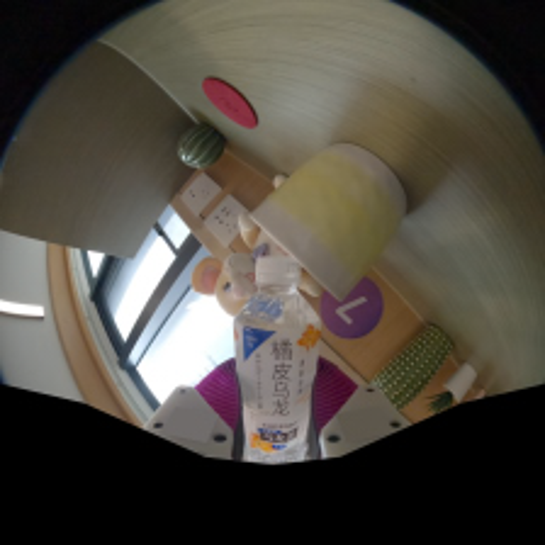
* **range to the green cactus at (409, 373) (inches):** 9.8
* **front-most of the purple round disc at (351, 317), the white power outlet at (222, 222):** purple round disc
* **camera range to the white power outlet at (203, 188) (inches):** 18.3
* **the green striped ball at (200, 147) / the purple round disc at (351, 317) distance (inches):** 16.6
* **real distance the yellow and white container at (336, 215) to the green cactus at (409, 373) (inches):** 11.6
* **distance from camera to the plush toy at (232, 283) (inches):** 12.3
